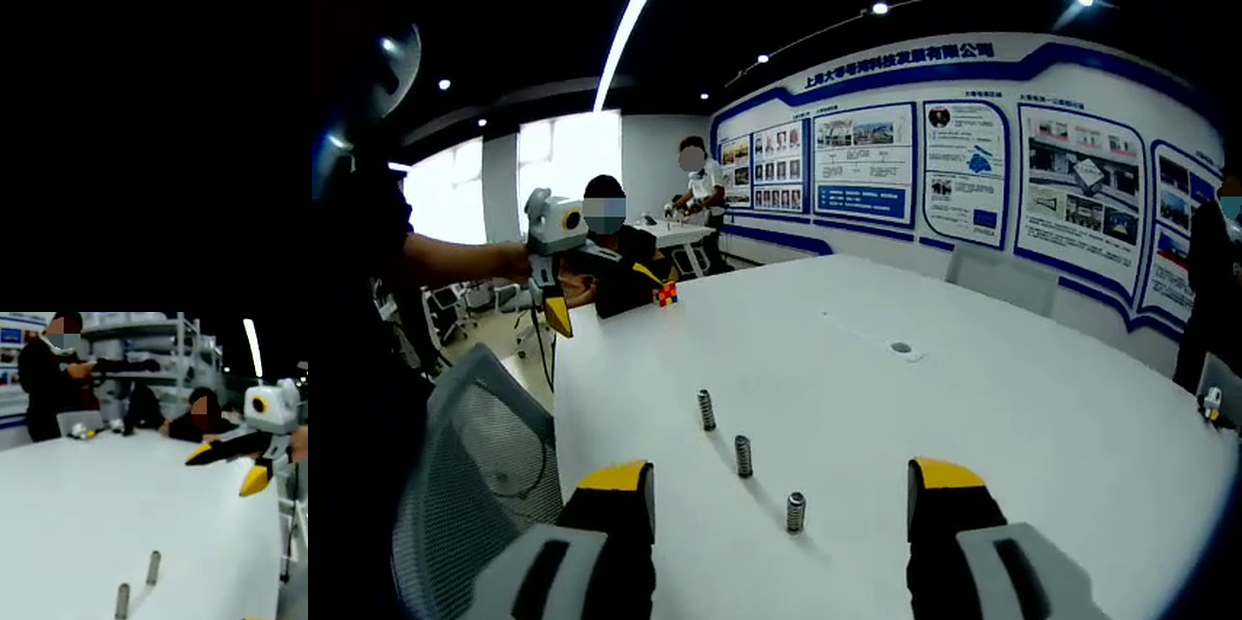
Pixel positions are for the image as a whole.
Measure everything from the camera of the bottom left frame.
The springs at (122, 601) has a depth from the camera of 0.276 m.
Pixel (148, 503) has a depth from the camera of 0.652 m.
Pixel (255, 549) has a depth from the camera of 0.493 m.
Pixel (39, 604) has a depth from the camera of 0.281 m.
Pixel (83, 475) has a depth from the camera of 0.814 m.
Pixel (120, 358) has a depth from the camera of 3.346 m.
